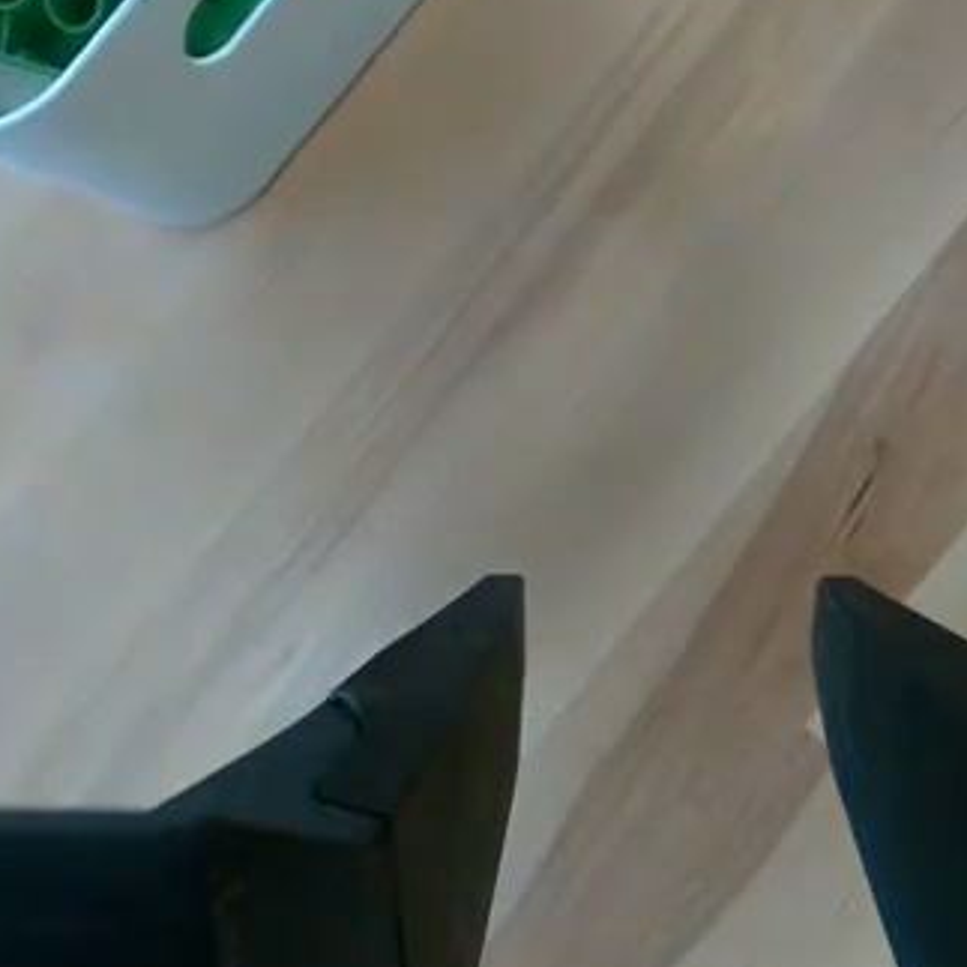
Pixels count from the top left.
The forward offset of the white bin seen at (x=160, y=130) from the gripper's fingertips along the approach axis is 9.7 cm.
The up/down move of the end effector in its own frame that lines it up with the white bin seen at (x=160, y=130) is 5.1 cm up.
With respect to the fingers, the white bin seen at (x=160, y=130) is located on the left.
